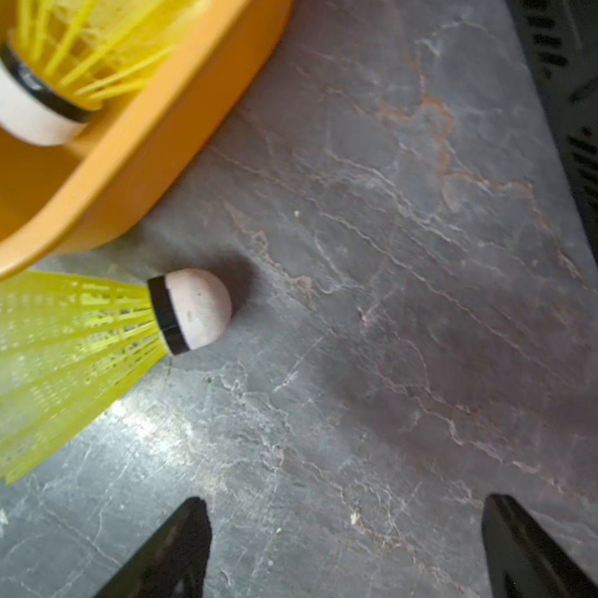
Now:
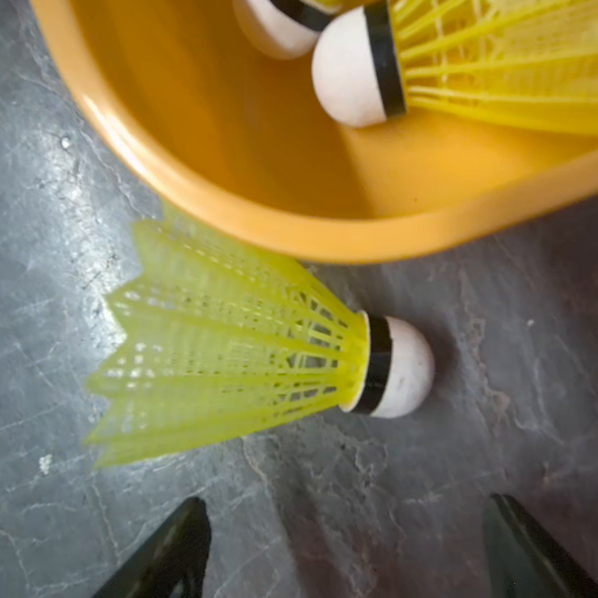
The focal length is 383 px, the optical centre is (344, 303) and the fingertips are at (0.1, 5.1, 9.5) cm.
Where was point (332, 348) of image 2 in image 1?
[118, 320]
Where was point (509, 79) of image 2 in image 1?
[125, 53]
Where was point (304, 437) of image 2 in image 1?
[178, 390]
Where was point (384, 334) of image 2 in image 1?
[162, 288]
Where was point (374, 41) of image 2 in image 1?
[14, 74]
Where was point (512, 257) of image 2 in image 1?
[257, 171]
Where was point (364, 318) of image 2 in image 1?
[143, 284]
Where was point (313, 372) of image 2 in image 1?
[113, 344]
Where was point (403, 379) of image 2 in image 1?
[189, 312]
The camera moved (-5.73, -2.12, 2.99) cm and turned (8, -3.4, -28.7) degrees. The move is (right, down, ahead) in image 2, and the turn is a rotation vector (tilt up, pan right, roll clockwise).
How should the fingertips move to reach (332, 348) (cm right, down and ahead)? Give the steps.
Same point in image 1: (118, 320)
Lens distortion: small
With the camera's turn undone = (118, 320) rotated by (-8, 3.4, 28.7) degrees = (154, 268)
Parallax in x = 154 - 332 = -178 px
Pixels from centre = 154 - 344 = -190 px
Depth = (focal length × move right - pixels from centre × move ahead) / parallax = (383 × (-5.73) - (-190) × 2.99) / (-178) = (-2194.59 - (-568.1)) / (-178) = -1626.49 / (-178) = 9.1 cm
Right of the camera = (x - centre x) × depth / focal length = (332 - 344) × 9.1 / 383 = -0.3 cm
Down from the camera = (y - centre y) × depth / focal length = (348 - 303) × 9.1 / 383 = 1.1 cm
From the fingertips = (right, down, depth) - fingertips = (-0.3, 1.1, 9.1) - (0.1, 5.1, 9.5) = (-0.4, -4.0, -0.4) cm
Between the fingers? no
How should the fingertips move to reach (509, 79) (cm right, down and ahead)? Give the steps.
Same point in image 1: (125, 53)
Lens distortion: small
With the camera's turn undone = (125, 53) rotated by (-8, 3.4, 28.7) degrees = (288, 67)
Parallax in x = 288 - 509 = -221 px
Pixels from centre = 288 - 344 = -56 px
Depth = (focal length × move right - pixels from centre × move ahead) / parallax = (383 × (-5.73) - (-56) × 2.99) / (-221) = (-2194.59 - (-167.44)) / (-221) = -2027.15 / (-221) = 9.2 cm
Right of the camera ≈ 3.9 cm
Down from the camera ≈ -5.0 cm
From the fingertips = (right, down, depth) - fingertips = (3.9, -5.0, 9.2) - (0.1, 5.1, 9.5) = (3.8, -10.1, -0.3) cm
Between the fingers? no
